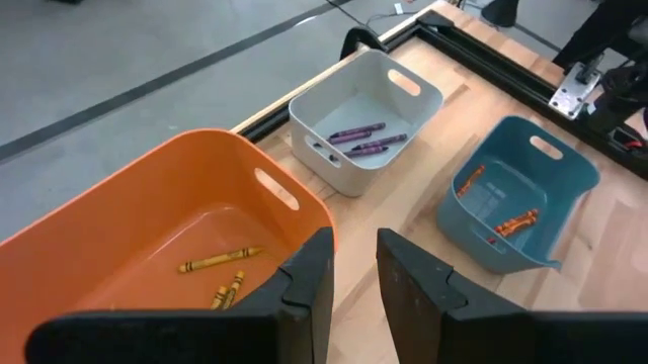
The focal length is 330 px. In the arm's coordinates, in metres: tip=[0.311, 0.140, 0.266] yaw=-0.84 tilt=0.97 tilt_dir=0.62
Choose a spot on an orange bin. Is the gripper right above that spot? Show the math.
Orange bin: at (132, 201)
Where the gripper would land: (294, 356)
Gap right in the image ≈ -0.163 m
Gap up in the image ≈ 0.114 m
Image right, in the arm's axes = (cos(yaw), sin(yaw)) = (cos(-0.84), sin(-0.84)) = (0.667, -0.745)
Image up, in the arm's axes = (-sin(yaw), cos(yaw)) = (0.745, 0.667)
Move = gap right × image right + gap up × image up = -0.163 × (0.667, -0.745) + 0.114 × (0.745, 0.667) = (-0.024, 0.197) m
Goal = tip + move = (0.311, 0.140) + (-0.024, 0.197) = (0.287, 0.337) m
Length of the move = √((-0.024)² + 0.197²) = 0.198 m
Lined up (within 0.02 m)? 0.198 ≥ 0.02, so no
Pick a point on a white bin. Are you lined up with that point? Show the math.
White bin: at (405, 91)
Where the gripper would land: (294, 356)
Gap right in the image ≈ 0.143 m
Gap up in the image ≈ 0.354 m
Image right, in the arm's axes = (cos(yaw), sin(yaw)) = (cos(-0.84), sin(-0.84)) = (0.667, -0.745)
Image up, in the arm's axes = (-sin(yaw), cos(yaw)) = (0.745, 0.667)
Move = gap right × image right + gap up × image up = 0.143 × (0.667, -0.745) + 0.354 × (0.745, 0.667) = (0.359, 0.130) m
Goal = tip + move = (0.311, 0.140) + (0.359, 0.130) = (0.670, 0.270) m
Length of the move = √(0.359² + 0.130²) = 0.382 m
Lined up (within 0.02 m)? 0.382 ≥ 0.02, so no
